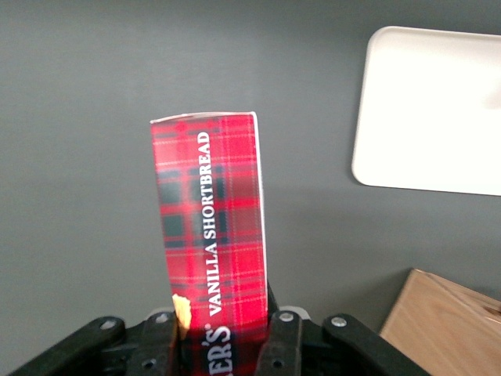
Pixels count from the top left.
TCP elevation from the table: 39 cm
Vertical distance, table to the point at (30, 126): 0 cm
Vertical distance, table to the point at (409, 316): 5 cm
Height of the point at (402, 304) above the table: 2 cm
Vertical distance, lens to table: 54 cm
